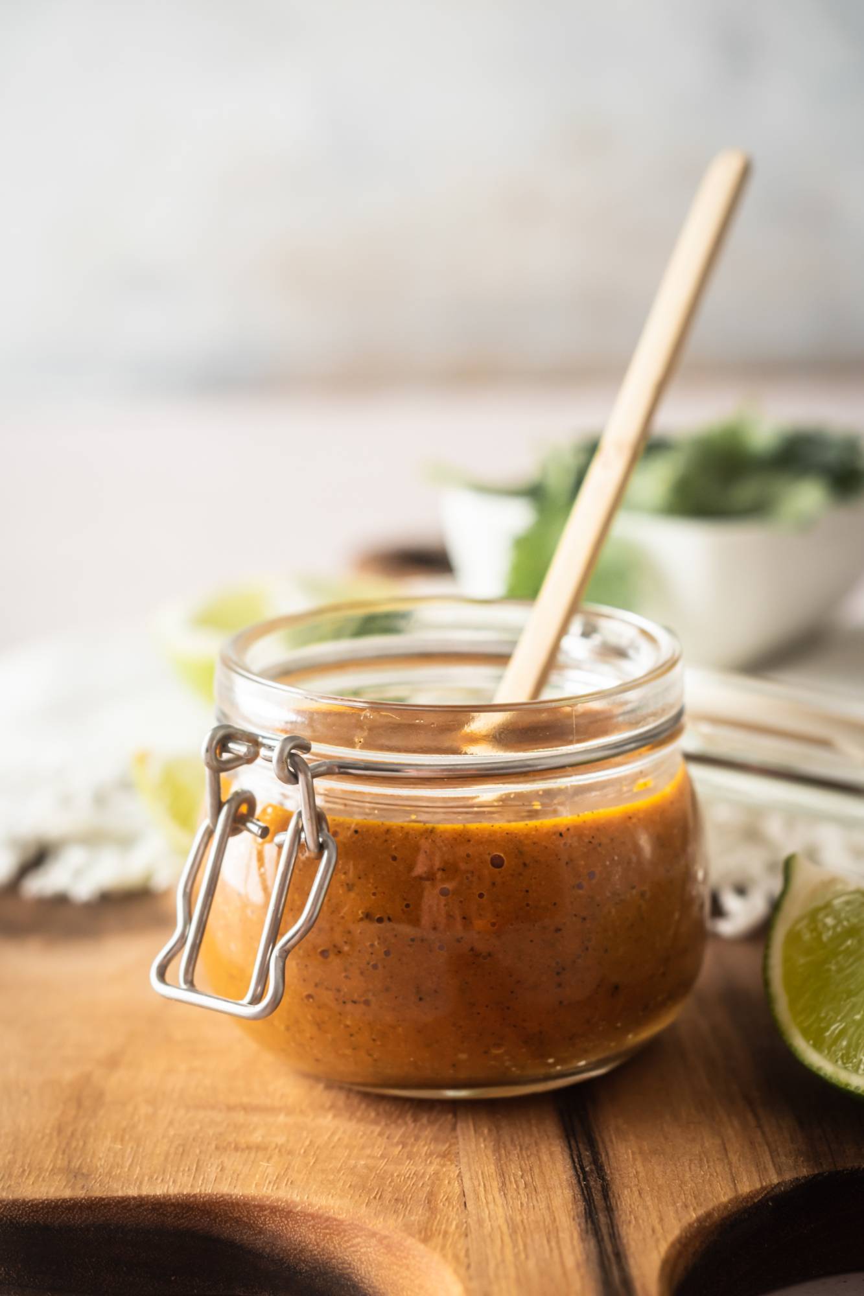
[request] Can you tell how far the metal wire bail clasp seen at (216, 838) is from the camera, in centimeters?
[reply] 33.9cm
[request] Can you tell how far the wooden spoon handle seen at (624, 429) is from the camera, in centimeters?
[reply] 36.3cm
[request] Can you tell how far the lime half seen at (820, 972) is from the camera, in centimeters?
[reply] 36.8cm
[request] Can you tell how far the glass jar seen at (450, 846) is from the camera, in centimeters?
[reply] 33.6cm
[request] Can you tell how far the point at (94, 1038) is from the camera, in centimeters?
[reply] 38.7cm
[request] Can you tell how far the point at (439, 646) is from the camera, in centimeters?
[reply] 41.3cm
